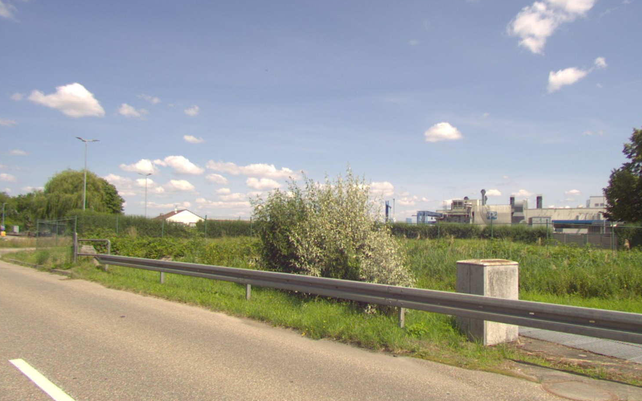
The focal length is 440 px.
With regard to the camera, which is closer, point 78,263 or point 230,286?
point 230,286

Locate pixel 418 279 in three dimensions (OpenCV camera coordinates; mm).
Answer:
(1694, 1330, 7422)

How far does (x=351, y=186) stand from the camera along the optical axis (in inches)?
372

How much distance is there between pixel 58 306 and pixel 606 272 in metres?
17.8

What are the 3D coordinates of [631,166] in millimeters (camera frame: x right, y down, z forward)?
(28389, -3054, 38029)

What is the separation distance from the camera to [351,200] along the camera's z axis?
372 inches

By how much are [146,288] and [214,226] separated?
3330 centimetres

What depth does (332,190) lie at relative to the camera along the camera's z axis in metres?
9.32

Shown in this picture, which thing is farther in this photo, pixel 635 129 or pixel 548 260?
pixel 635 129

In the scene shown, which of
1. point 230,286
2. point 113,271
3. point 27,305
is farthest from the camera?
point 113,271

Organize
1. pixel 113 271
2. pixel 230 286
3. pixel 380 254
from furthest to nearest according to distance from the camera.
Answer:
pixel 113 271 > pixel 230 286 > pixel 380 254

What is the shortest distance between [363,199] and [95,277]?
961cm

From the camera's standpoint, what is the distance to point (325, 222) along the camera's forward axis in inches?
350

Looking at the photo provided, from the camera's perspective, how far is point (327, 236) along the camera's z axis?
29.1 ft

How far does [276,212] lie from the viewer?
10.9 meters

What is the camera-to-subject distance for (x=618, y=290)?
13931 millimetres

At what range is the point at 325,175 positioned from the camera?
9.40 meters

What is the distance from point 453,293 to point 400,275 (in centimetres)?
539

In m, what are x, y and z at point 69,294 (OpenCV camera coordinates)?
(-6.17, 2.26, 11.16)

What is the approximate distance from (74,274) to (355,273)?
11.2m

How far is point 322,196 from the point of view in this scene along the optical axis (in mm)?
10114

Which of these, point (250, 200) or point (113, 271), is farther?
point (113, 271)

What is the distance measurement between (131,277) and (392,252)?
932 cm
